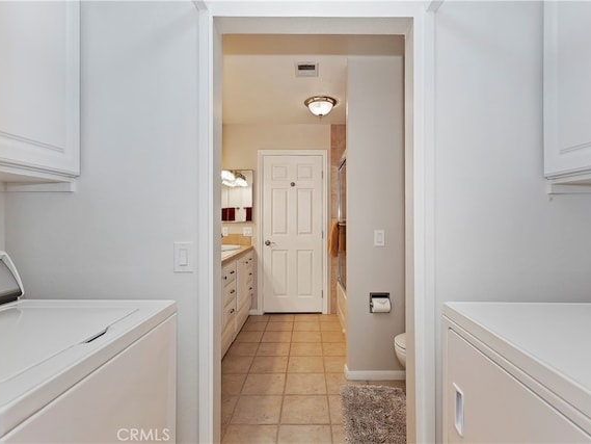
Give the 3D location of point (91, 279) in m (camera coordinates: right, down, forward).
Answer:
(-0.84, 0.24, 1.47)

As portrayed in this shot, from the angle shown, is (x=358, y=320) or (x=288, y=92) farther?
(x=288, y=92)

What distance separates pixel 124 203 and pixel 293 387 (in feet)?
5.84

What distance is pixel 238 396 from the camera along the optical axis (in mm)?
2379

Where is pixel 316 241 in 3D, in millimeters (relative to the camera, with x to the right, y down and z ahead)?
(278, 260, 4560)

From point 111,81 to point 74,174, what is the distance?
41cm

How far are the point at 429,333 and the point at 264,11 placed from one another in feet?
4.86

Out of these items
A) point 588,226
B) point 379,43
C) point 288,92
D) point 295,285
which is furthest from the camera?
point 295,285

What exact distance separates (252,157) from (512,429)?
4.13m

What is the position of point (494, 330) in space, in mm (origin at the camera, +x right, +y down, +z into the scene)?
(562, 304, 961)

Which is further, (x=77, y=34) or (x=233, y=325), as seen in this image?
(x=233, y=325)

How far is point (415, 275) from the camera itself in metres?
1.43

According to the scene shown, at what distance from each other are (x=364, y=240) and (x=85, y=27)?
2.03 metres

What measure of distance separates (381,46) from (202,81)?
1.56 m

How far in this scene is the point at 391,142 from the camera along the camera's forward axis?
8.56 ft

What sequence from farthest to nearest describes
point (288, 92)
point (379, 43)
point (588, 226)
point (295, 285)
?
point (295, 285)
point (288, 92)
point (379, 43)
point (588, 226)

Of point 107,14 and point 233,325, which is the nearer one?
point 107,14

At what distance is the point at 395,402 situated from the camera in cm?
224

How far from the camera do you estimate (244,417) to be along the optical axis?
2.13m

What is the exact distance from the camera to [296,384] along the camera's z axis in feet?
8.38

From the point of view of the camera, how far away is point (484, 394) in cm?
95

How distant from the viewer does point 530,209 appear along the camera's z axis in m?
1.42

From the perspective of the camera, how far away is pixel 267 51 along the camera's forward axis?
8.18 ft
